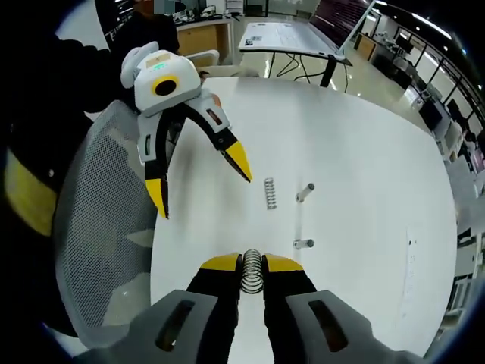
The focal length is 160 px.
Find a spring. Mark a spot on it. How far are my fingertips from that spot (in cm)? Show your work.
Where the fingertips would meet: at (253, 258), depth ≈ 12.5 cm
Spring: at (270, 191), depth ≈ 27.7 cm
Ahead = object depth - fingertip depth = 27.7 - 12.5 = 15.2 cm
Right of the fingertips ≈ 3.4 cm
Down from the fingertips ≈ -5.0 cm
Distance = sqrt(ahead^2 + right^2 + down^2) = sqrt(15.2^2 + 3.4^2 + (-5.0)^2) = 16.4 cm
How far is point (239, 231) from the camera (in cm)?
25.4
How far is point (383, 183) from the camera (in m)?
0.28
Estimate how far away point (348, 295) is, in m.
0.20
